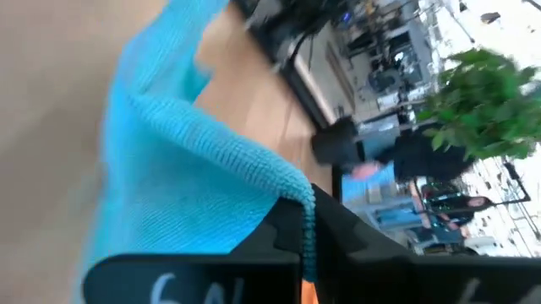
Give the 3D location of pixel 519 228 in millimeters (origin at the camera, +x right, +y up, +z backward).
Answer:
(2592, -787, -2825)

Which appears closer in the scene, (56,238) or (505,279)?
(505,279)

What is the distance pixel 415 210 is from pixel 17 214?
342.8cm

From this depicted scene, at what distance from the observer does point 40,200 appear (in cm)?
18.2

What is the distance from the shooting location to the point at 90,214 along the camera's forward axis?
0.674 feet

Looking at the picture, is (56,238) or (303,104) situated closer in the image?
(56,238)

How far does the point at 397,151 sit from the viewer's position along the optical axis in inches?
24.73

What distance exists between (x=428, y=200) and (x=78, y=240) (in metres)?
3.479

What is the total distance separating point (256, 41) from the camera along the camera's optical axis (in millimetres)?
557

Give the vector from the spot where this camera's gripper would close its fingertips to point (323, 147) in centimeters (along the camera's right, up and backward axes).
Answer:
(11.2, 3.1, -52.7)

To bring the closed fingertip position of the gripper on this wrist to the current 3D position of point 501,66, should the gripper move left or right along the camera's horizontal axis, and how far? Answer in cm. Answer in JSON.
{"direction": "right", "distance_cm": 37.6}

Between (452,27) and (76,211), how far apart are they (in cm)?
442.4

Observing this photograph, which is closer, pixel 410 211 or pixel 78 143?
pixel 78 143

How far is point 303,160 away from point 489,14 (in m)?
4.008

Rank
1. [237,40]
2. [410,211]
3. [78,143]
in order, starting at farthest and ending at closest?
[410,211]
[237,40]
[78,143]

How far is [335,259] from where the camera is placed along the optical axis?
0.194 feet

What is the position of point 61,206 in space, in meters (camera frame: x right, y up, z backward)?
(-0.147, -0.038, -0.191)

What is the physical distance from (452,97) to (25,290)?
61.2 centimetres

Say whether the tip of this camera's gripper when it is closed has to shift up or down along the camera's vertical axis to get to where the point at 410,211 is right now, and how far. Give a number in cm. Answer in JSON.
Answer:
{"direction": "down", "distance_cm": 64.0}

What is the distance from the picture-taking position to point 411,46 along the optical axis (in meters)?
3.717

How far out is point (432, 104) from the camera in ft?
1.743

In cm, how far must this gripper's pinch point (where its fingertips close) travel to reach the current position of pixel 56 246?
17.7

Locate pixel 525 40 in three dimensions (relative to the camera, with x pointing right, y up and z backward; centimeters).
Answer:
(287.4, 126.2, -306.7)

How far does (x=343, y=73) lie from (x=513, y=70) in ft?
12.414

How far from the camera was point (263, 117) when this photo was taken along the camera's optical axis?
1.617ft

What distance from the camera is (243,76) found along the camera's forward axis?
47.2cm

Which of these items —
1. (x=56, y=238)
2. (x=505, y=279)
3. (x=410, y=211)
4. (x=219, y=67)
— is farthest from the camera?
(x=410, y=211)
